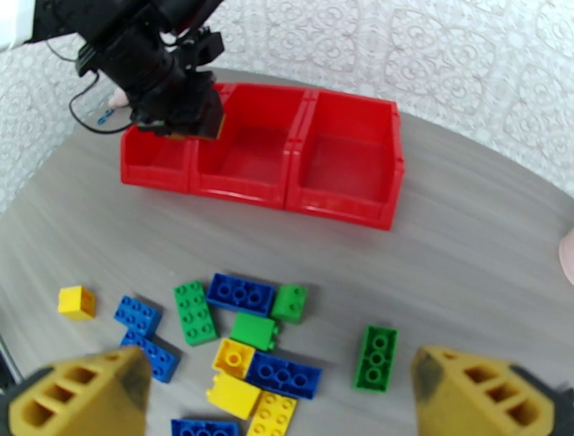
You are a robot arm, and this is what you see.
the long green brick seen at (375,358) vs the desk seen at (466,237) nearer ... long green brick
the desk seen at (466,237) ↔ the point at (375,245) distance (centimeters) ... 13
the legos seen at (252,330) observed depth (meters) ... 0.27
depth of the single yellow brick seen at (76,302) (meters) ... 0.27
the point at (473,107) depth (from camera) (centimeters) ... 42
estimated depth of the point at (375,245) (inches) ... 13
